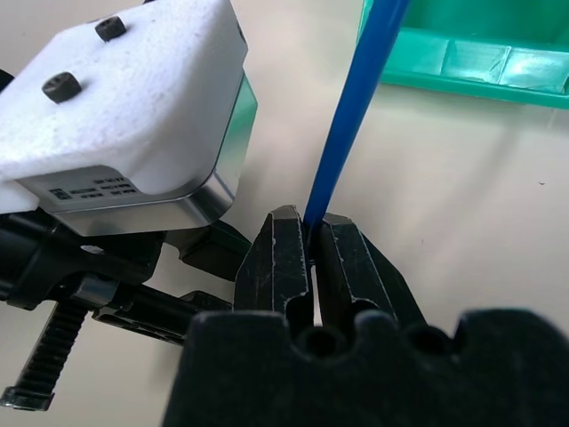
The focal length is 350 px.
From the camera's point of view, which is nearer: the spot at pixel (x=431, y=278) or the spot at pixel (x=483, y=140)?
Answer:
spot at pixel (x=431, y=278)
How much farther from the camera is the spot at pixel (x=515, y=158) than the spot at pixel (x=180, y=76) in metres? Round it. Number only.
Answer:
0.13
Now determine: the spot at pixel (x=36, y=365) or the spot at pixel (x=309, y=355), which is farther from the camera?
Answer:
spot at pixel (x=36, y=365)
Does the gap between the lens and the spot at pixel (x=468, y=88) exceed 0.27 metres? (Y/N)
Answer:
N.
